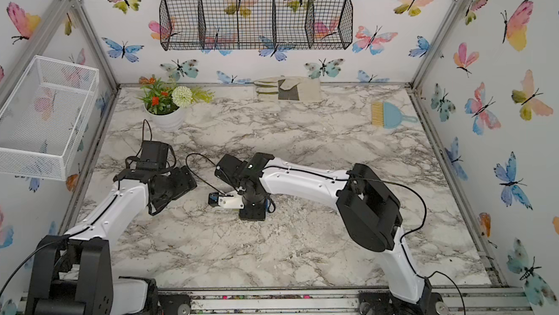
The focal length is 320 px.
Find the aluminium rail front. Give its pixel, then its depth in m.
(339, 308), 0.766 m
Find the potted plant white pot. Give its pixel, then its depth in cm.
(174, 119), 104.7 cm
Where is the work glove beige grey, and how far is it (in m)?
(302, 88), 1.225 m
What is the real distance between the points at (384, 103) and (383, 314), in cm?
69.1
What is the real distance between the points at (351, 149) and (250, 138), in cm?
33.9
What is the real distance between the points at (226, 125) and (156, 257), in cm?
46.8
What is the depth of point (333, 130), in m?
1.10
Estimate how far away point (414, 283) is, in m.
0.61
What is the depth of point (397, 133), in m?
1.09
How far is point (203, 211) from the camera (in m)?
0.92
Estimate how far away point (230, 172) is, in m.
0.73
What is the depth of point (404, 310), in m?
0.65
